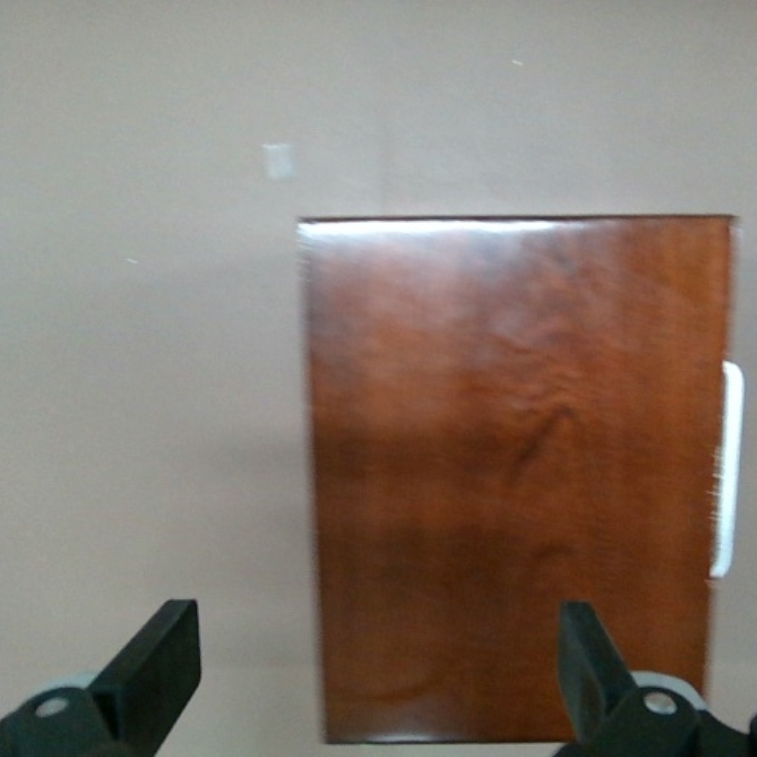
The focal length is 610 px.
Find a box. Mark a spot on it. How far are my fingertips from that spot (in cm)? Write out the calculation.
Where the fingertips would meet: pixel (379, 616), depth ≈ 16.4 cm
Box: pixel (516, 473), depth ≈ 37.7 cm
Ahead = object depth - fingertip depth = 37.7 - 16.4 = 21.3 cm
Right of the fingertips ≈ 7.1 cm
Down from the fingertips ≈ -0.8 cm
Total distance = √(ahead² + right² + down²) = √(21.3² + 7.1² + (-0.8)²) = 22.5 cm
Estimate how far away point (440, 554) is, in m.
0.385
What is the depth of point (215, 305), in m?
0.570
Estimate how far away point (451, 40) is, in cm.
53.5
